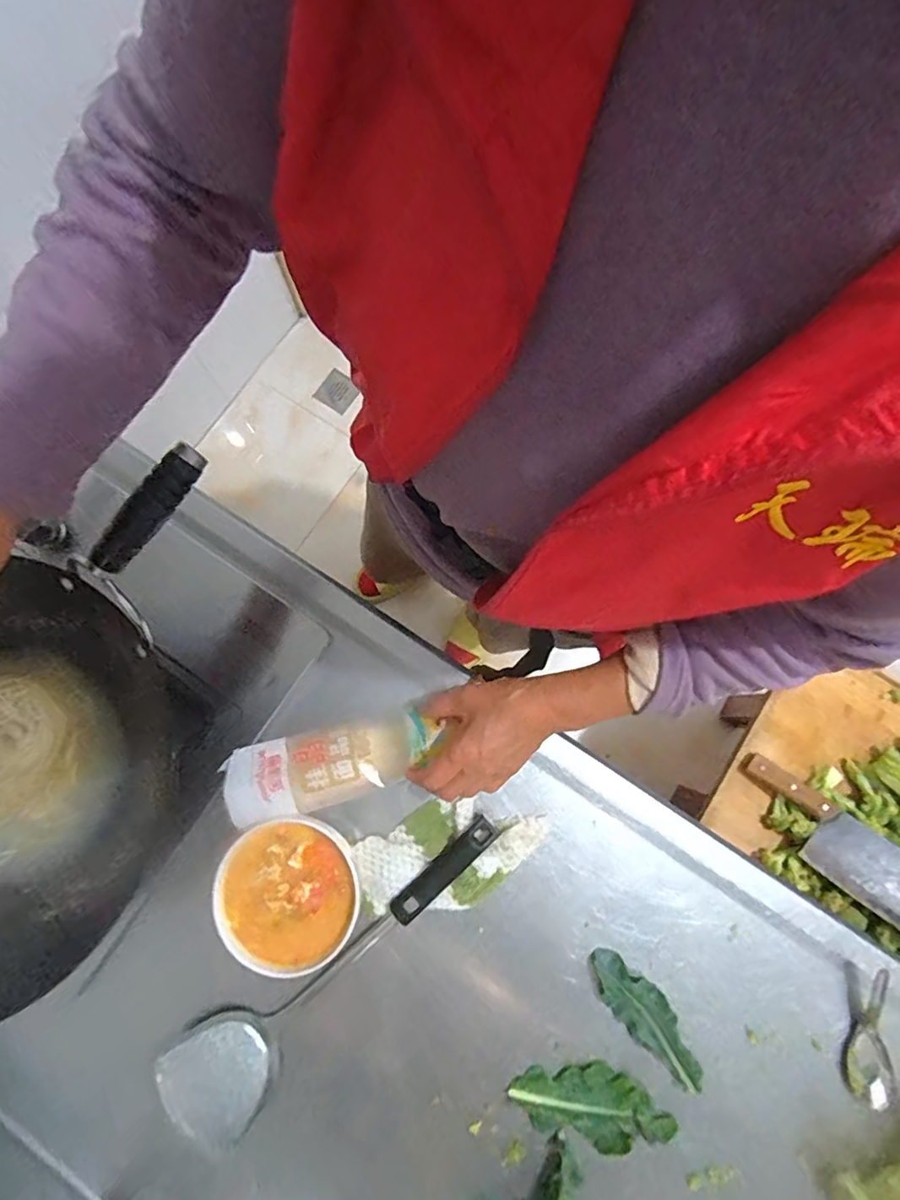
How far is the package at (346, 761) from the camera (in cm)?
52.2
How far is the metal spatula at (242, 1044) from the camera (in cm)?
51.3
